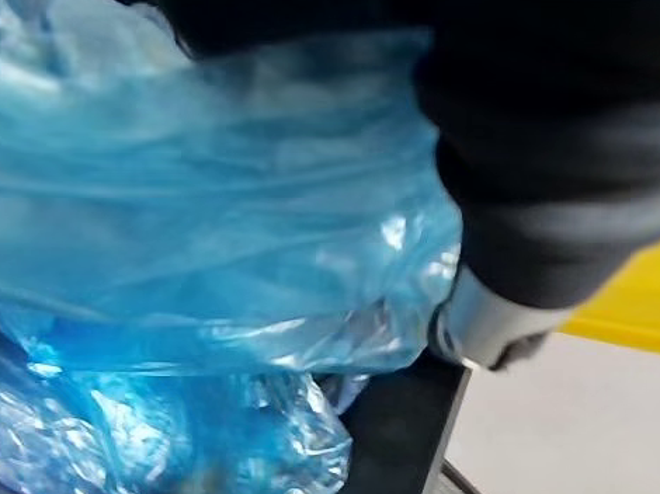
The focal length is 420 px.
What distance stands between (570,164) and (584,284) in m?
0.031

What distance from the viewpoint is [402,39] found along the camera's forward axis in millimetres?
87

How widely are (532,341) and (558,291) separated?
1.05 inches

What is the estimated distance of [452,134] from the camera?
0.063 m

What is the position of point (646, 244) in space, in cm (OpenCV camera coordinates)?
(5.5, 0.0, 7.0)

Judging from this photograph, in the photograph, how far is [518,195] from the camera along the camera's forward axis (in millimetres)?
64

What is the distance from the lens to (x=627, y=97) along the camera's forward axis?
0.051 meters

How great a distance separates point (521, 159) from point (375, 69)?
4.3cm

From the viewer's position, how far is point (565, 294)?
78 mm

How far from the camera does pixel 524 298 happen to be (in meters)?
0.082

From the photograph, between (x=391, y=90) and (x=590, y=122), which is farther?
(x=391, y=90)

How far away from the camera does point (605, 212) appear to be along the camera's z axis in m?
0.062

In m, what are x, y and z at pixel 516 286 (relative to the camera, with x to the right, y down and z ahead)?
(0.037, 0.008, 0.081)

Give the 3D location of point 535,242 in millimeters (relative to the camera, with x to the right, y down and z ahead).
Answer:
(35, -1, 68)

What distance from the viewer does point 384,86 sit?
3.65 inches

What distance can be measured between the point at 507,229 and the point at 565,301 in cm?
2.4

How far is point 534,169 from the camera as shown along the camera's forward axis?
0.192ft

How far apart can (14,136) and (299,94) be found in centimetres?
6.4

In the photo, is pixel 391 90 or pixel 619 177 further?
pixel 391 90
